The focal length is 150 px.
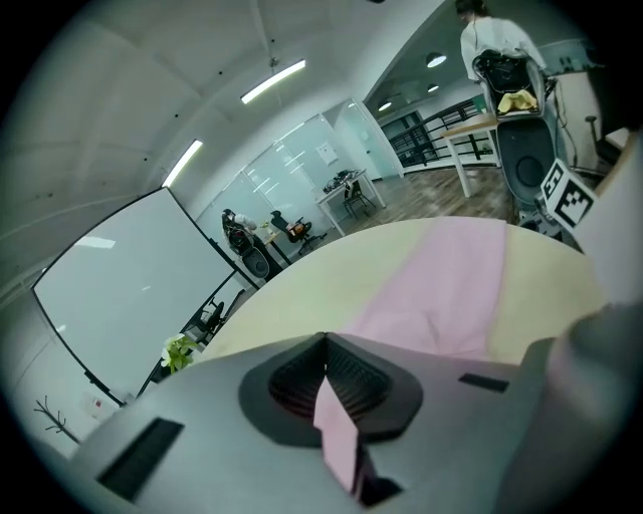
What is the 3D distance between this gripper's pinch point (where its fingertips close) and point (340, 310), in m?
0.14

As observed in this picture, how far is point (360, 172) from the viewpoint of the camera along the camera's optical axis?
2.23m

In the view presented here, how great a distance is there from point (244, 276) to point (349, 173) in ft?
7.10

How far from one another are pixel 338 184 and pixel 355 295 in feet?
8.44

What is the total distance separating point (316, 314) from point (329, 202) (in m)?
3.44

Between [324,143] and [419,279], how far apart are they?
3.76 metres

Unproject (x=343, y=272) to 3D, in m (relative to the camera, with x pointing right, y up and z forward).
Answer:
(0.047, -0.029, 0.324)

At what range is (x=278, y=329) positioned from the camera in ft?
0.99

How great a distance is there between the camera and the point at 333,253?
43.4 cm

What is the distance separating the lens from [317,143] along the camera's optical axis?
287.5 centimetres

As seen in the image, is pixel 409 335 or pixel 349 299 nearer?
pixel 409 335

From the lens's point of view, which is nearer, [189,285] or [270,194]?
[189,285]

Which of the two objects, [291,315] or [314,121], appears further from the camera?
[314,121]

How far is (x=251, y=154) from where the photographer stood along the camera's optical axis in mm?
2811

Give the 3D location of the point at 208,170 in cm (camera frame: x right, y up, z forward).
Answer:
(-265.4, 210.7, 277.6)

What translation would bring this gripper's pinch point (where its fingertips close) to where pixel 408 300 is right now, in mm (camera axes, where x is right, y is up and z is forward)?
(103, 1, 64)

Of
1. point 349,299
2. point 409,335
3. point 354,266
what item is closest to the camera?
point 409,335

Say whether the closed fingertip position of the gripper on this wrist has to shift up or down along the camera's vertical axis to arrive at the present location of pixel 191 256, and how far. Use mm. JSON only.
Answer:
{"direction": "up", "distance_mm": 73}

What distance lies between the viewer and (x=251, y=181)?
120.09 inches

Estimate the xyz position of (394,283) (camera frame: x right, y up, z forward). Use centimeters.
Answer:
(10.8, -3.6, 21.0)

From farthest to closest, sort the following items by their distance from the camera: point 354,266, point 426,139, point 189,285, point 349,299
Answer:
point 426,139 > point 189,285 > point 354,266 > point 349,299

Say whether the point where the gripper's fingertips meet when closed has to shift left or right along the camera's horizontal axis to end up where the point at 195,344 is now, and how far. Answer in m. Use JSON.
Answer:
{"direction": "left", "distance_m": 0.377}

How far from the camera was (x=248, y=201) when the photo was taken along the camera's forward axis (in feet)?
10.55

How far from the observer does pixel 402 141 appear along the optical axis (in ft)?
9.93

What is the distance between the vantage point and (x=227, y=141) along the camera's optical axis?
2578 millimetres

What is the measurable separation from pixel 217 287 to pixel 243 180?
121.12 inches

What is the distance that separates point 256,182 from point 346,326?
12.256 ft
